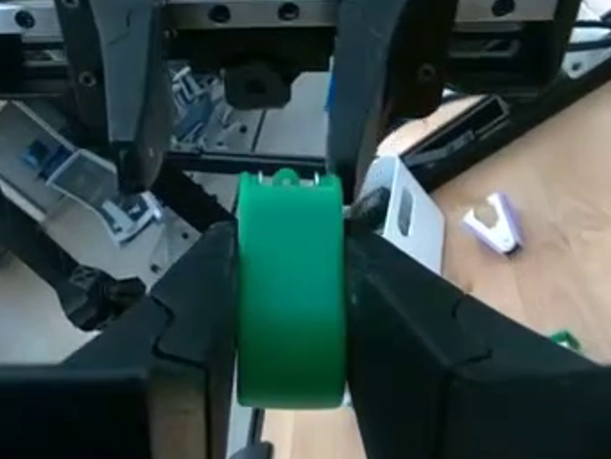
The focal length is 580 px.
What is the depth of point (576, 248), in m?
0.426
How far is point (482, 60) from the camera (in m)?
0.173
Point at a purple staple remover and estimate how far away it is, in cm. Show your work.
Position in the image: (499, 237)
Edges: (481, 242), (513, 210)
Size in the image = sqrt((513 - 481)^2 + (242 - 210)^2) = 45 px
Actual size ≈ 3.7 cm
Distance = focal length * actual size / size in the image = 580 * 3.7 / 45 = 47.7 cm
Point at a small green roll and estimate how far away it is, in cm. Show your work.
Position in the image: (291, 266)
Edges: (291, 171), (291, 407)
Size in the image = 407 - 171 = 236 px
Actual size ≈ 3.7 cm
Distance = focal length * actual size / size in the image = 580 * 3.7 / 236 = 9.1 cm
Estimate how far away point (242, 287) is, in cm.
8.8
